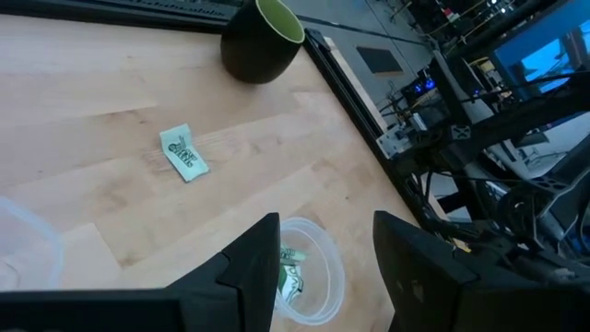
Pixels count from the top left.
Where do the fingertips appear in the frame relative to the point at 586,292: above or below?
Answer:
above
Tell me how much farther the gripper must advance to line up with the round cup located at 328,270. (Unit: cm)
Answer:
20.0 cm
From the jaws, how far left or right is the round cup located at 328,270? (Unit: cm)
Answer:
right by 2.7 cm
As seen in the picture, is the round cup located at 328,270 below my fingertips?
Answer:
yes
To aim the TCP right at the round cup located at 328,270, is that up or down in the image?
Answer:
down
